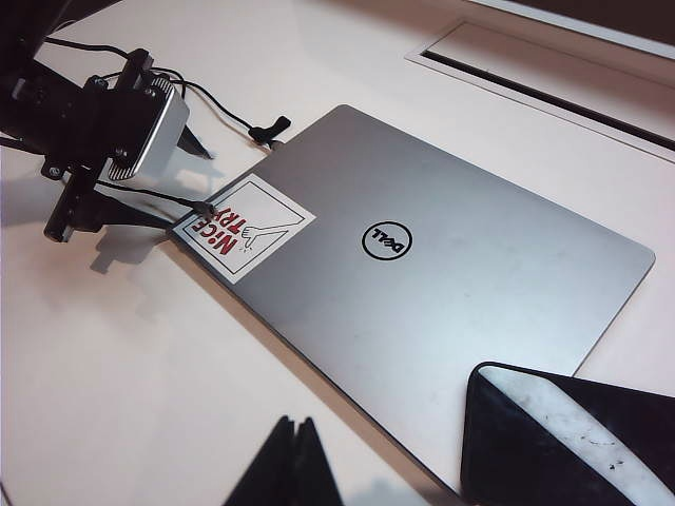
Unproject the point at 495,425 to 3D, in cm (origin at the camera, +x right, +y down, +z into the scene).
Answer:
(8.7, 10.0, 27.7)

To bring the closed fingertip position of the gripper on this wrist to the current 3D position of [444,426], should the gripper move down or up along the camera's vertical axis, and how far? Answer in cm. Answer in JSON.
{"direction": "down", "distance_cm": 6.9}

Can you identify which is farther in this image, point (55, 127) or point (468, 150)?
point (468, 150)

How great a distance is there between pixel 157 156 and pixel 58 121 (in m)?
0.097

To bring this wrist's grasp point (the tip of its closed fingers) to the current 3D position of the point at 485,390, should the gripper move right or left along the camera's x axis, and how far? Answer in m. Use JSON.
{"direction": "right", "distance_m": 0.094}

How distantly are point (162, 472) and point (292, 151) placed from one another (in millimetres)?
295

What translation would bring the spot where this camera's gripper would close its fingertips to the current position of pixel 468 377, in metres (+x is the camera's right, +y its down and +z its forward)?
(0.087, 0.042, 0.204)

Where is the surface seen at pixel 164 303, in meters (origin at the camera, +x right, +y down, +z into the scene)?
(-0.148, 0.043, 0.397)

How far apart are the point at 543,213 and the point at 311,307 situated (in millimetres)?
198

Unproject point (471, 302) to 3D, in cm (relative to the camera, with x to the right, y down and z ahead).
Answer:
(9.1, 3.6, 34.1)

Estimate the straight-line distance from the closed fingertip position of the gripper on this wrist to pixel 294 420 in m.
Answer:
0.240

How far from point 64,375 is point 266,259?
0.571ft

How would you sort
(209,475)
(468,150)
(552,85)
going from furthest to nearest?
(552,85), (468,150), (209,475)

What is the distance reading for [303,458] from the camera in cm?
8.8

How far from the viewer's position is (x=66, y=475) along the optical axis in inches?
12.50

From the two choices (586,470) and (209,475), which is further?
(209,475)

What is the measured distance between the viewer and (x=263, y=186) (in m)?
0.442

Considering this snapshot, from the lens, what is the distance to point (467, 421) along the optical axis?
28.0cm

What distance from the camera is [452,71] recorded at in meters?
0.556

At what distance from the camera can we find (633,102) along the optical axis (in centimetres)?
48.3

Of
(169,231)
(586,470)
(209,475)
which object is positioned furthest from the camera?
(169,231)

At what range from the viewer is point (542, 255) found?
0.358 meters

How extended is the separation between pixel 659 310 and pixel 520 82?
294 mm

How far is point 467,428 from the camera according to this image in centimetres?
27.7

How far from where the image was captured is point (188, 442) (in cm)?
32.2

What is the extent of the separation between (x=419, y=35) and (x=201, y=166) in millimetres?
327
